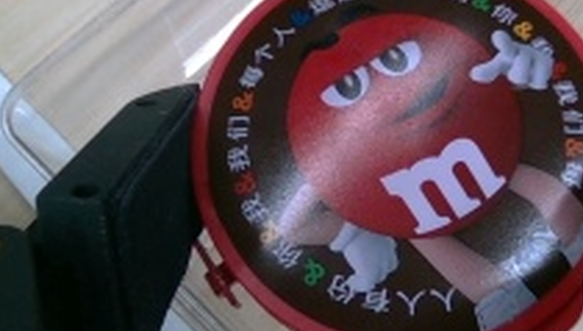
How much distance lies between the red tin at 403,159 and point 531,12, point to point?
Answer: 0.033 m.
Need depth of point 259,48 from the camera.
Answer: 0.095 m.
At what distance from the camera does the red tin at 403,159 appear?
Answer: 0.086 m.
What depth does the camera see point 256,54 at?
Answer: 0.095 m.
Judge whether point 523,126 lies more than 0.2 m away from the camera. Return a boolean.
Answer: False
